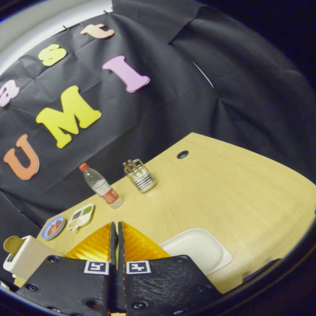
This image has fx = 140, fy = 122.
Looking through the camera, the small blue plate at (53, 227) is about 20.4 in away.
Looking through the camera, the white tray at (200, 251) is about 7.8 in away.
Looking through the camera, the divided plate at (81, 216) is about 21.1 in away.
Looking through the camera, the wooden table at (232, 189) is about 12.3 in away.
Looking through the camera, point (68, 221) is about 23.1 in away.
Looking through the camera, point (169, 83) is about 31.4 in away.
